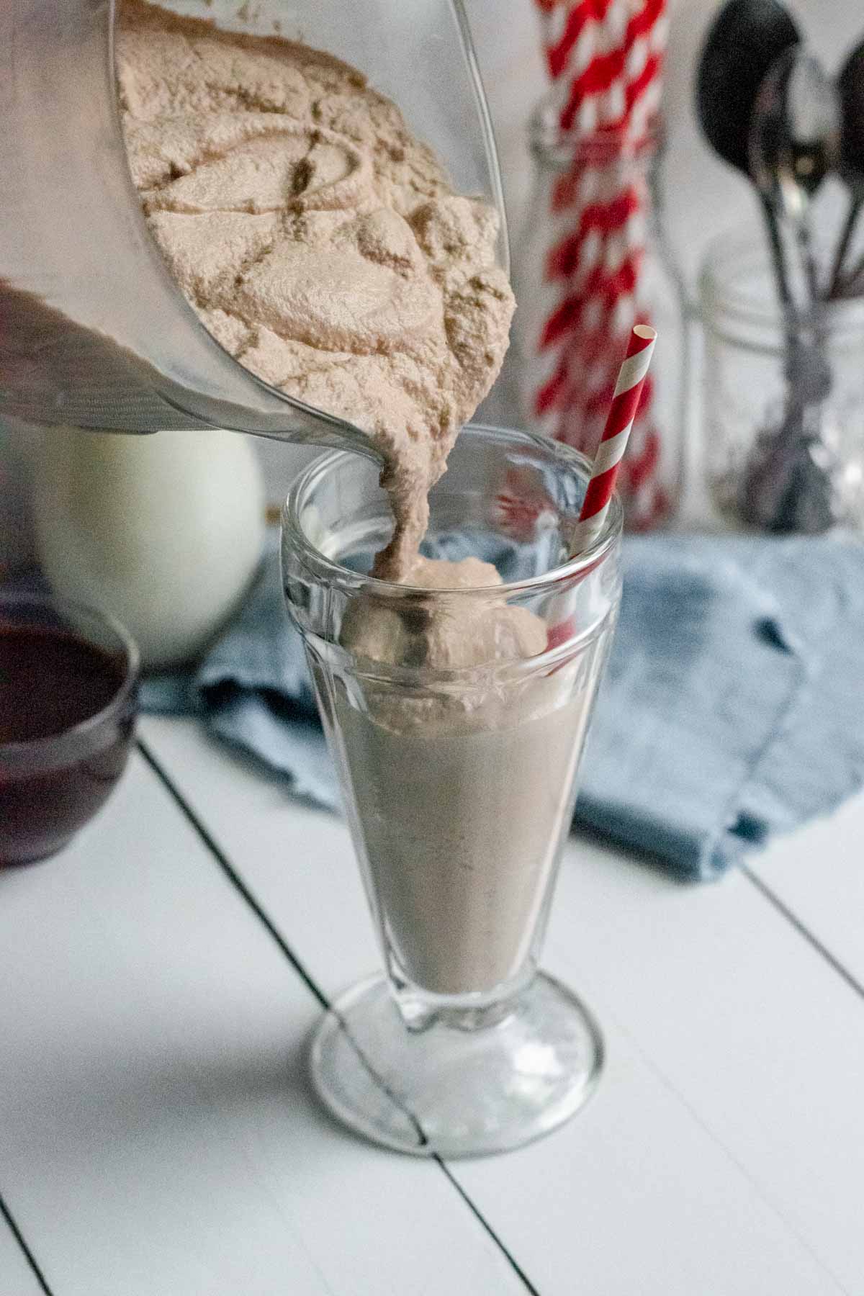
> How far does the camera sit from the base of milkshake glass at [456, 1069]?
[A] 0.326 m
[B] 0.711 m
[B]
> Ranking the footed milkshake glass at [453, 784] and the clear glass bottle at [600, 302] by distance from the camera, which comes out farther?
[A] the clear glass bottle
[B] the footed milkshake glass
[A]
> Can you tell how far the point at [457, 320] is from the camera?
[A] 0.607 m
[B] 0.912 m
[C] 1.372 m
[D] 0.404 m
[A]
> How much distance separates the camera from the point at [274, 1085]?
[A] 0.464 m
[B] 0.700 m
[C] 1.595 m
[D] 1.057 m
[B]
